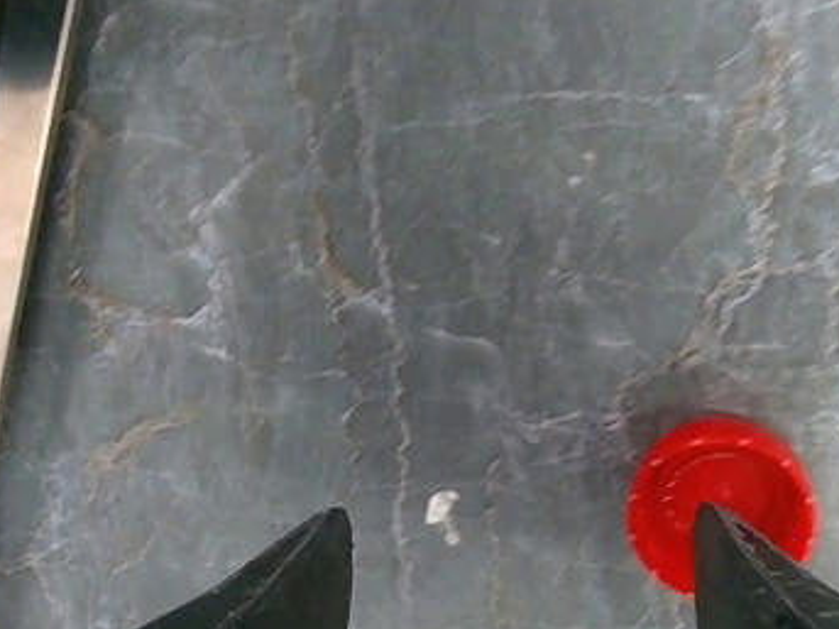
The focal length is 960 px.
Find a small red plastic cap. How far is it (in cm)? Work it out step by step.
Pixel: (727, 463)
Endpoints: (629, 526), (804, 473)
Span in the image = √((804 − 629)² + (526 − 473)²) = 183 px
Real span ≈ 2.9 cm
Distance = focal length × real span ÷ span in the image = 960 × 2.9 ÷ 183 = 15.2 cm
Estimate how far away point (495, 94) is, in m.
0.146
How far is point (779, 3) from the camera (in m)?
0.135
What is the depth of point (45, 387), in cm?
18.0
